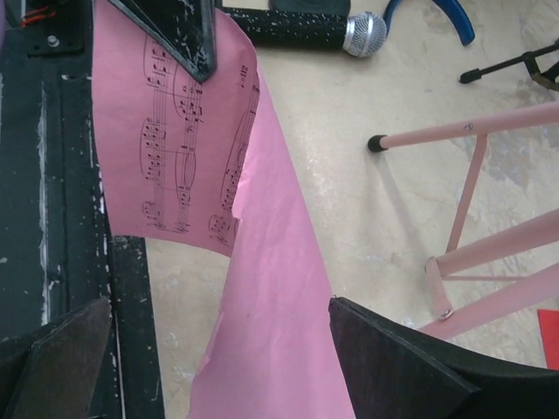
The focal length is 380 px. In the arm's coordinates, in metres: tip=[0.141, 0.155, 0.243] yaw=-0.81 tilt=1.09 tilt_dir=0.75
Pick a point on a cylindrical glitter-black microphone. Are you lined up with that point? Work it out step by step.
Cylindrical glitter-black microphone: pixel (276, 28)
Spot straight below the gripper: (215, 336)
Offset right in the picture ≈ 0.075 m
Offset up in the picture ≈ 0.353 m
Picture right, in the arm's axes = (cos(yaw), sin(yaw)) = (cos(-0.81), sin(-0.81)) = (0.689, -0.724)
Picture up, in the arm's axes = (-sin(yaw), cos(yaw)) = (0.724, 0.689)
Move = offset right × picture right + offset up × picture up = 0.075 × (0.689, -0.724) + 0.353 × (0.724, 0.689) = (0.307, 0.189) m
New position = tip + move = (0.141, 0.155) + (0.307, 0.189) = (0.448, 0.344) m
Length of the move = √(0.307² + 0.189²) = 0.361 m
Lined up (within 0.02 m)? 0.361 ≥ 0.02, so no
